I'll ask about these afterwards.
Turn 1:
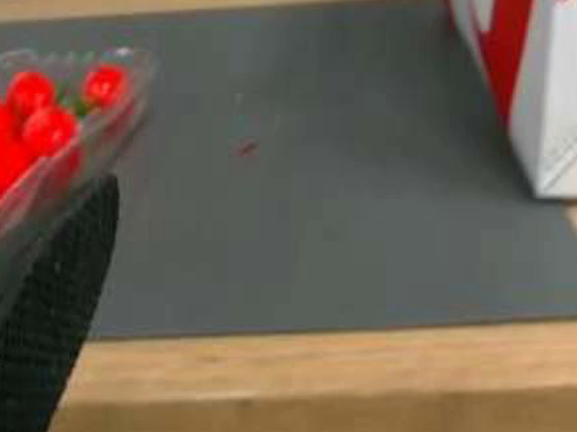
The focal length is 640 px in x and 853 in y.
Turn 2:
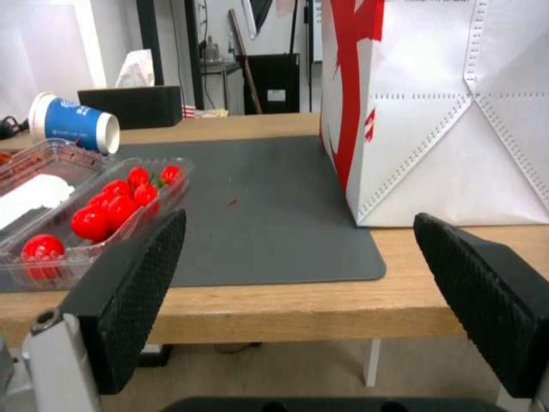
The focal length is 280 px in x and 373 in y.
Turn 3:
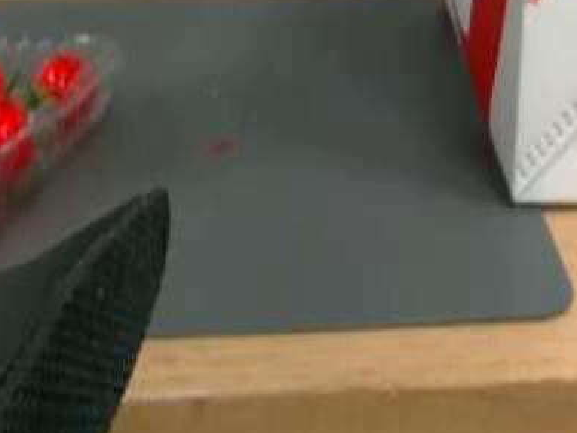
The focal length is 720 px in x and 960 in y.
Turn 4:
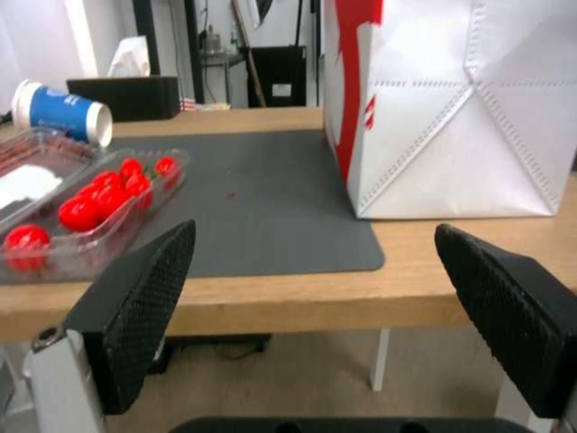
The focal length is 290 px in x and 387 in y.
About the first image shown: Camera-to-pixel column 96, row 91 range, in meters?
~0.359 m
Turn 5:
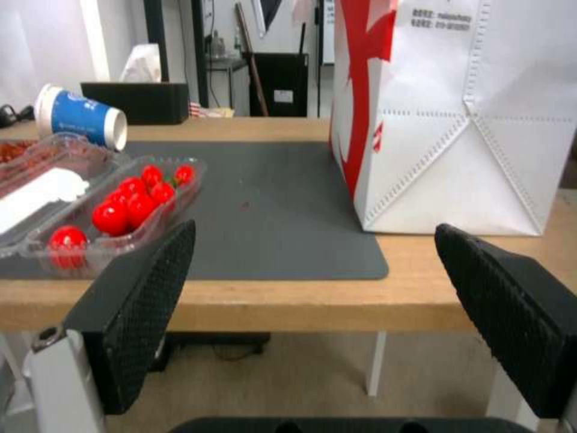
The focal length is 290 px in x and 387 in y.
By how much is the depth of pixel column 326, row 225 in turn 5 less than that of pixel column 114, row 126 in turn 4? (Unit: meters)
0.366 m
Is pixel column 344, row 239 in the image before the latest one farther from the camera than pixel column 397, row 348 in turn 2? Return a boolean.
false
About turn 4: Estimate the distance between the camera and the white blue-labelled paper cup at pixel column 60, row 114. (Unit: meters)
~0.479 m
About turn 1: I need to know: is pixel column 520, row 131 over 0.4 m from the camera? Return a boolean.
false
